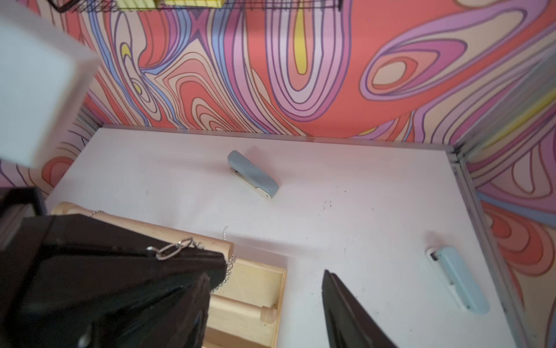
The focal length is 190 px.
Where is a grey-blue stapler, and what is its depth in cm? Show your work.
Pixel: (252, 175)
Edges: (228, 154), (275, 194)
Size in pixels = √((275 − 228)² + (194 − 154)²) = 62 px
Physical size ≈ 15.4 cm
Depth = focal length × physical size / size in pixels = 190 × 15.4 / 62 = 47.2 cm
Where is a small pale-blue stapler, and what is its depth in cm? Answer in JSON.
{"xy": [457, 277], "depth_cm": 34.8}
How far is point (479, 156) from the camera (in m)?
0.511
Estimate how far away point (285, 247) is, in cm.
44.4
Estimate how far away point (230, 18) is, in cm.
40.1
